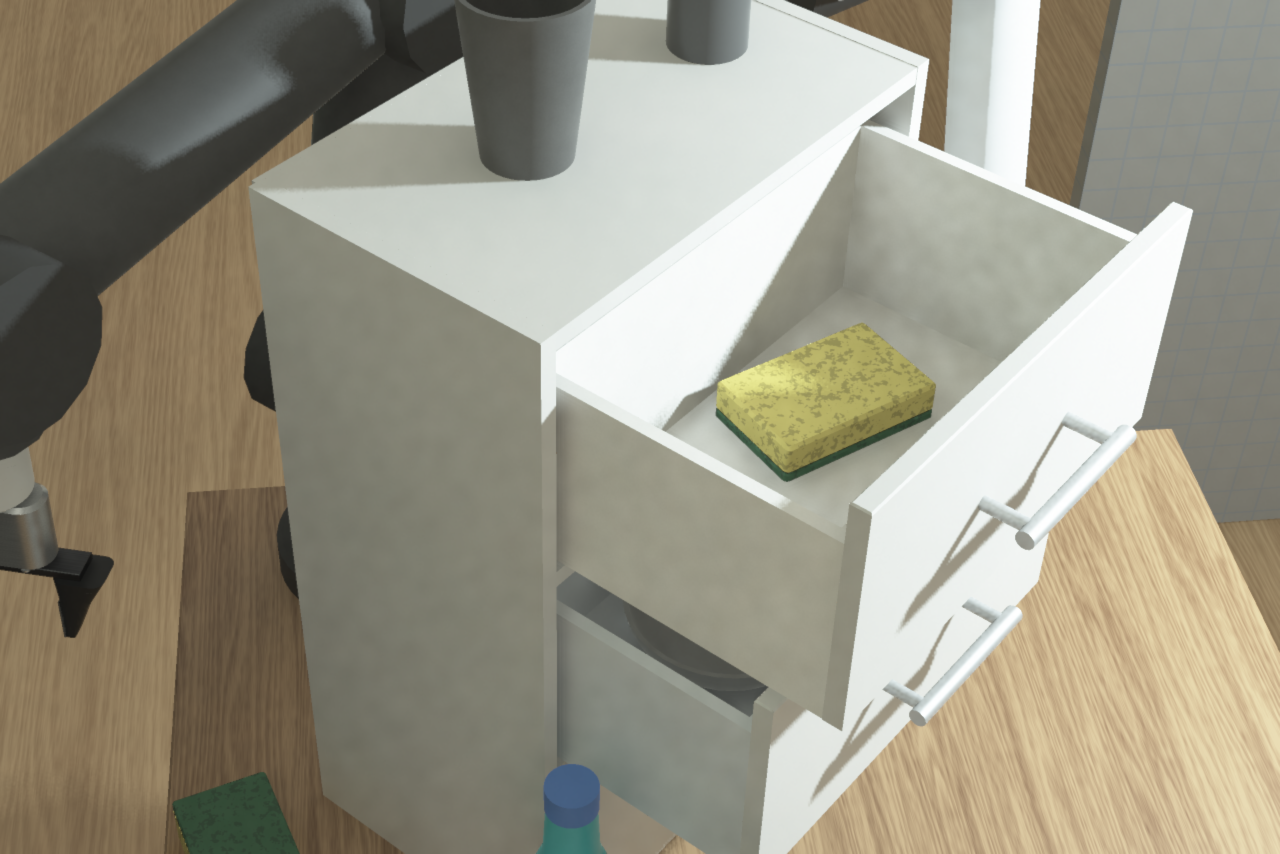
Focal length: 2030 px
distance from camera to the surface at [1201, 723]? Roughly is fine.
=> approximately 1.4 metres
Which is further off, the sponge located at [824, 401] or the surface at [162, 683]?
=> the surface at [162, 683]
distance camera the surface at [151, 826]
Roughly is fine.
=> approximately 2.4 metres
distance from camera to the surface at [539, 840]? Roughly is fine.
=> approximately 1.2 metres
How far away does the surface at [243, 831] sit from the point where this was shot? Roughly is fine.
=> approximately 1.3 metres
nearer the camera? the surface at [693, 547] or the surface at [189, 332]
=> the surface at [693, 547]
